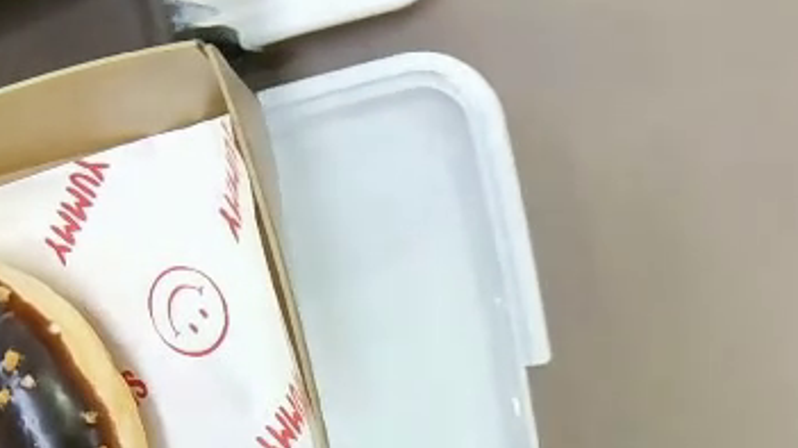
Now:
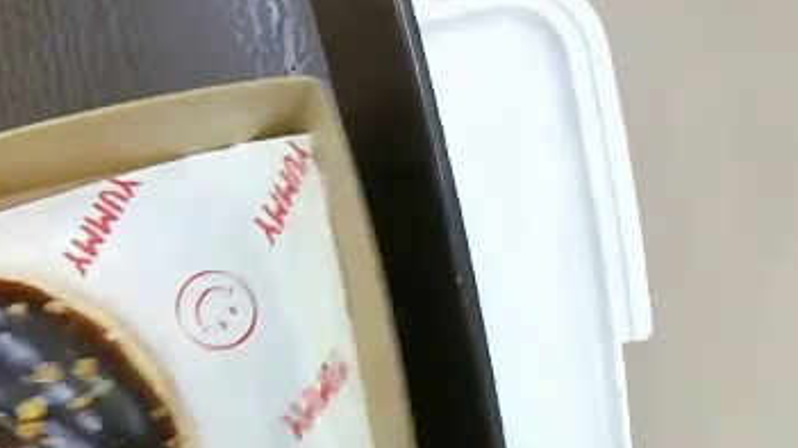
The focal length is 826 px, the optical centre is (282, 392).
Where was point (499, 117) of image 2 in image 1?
[414, 177]
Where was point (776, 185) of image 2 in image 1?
[677, 227]
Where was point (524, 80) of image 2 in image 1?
[434, 146]
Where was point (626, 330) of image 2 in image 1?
[527, 356]
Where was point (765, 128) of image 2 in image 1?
[665, 176]
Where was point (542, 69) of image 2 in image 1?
[449, 136]
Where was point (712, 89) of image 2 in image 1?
[613, 144]
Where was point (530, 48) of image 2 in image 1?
[438, 120]
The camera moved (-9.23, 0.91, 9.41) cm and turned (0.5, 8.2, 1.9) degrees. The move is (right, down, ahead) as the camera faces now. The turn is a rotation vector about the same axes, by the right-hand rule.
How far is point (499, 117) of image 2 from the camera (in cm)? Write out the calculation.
In image 1: (414, 177)
Lens distortion: too large to triangulate
Depth ≈ 34.9 cm
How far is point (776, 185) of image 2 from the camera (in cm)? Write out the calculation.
In image 1: (677, 227)
Lens distortion: too large to triangulate
Depth ≈ 35.6 cm
